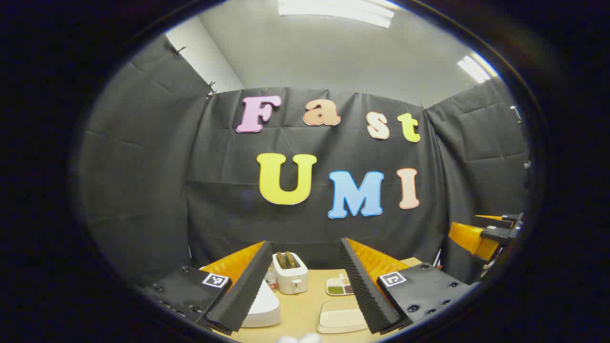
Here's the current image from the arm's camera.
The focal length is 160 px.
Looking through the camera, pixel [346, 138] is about 0.963 m away.
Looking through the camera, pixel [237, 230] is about 0.842 m away.
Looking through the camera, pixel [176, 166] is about 0.727 m away.
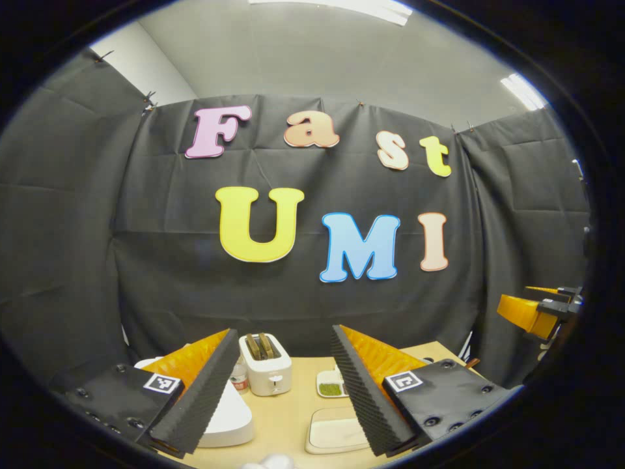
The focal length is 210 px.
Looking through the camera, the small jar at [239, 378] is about 0.465 m away.
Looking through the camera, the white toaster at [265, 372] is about 0.453 m away.
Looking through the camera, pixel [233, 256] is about 0.794 m away.
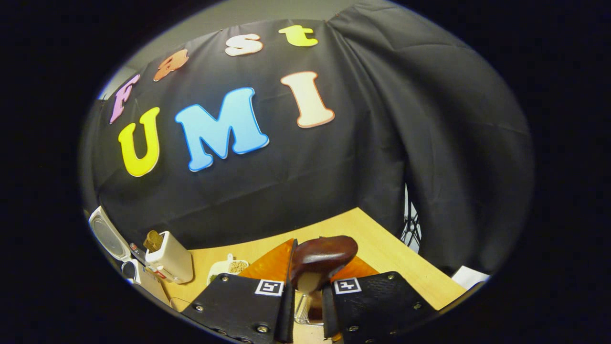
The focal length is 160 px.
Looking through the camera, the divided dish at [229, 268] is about 0.355 m away.
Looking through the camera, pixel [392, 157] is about 0.604 m away.
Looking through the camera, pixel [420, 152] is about 0.485 m away.
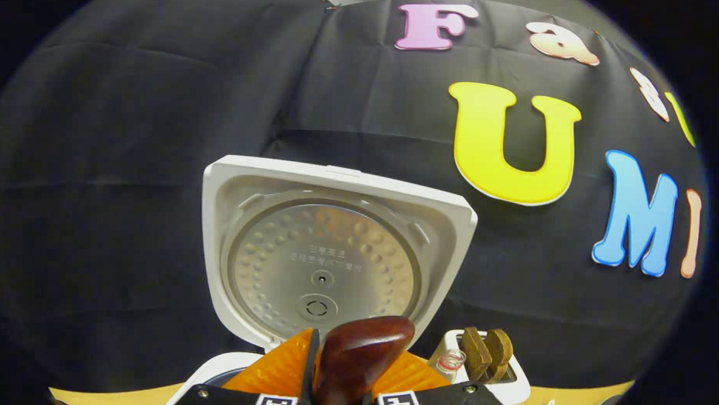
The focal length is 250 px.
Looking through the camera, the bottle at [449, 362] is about 0.212 m away.
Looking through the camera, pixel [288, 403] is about 0.052 m away.
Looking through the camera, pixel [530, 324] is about 0.400 m away.
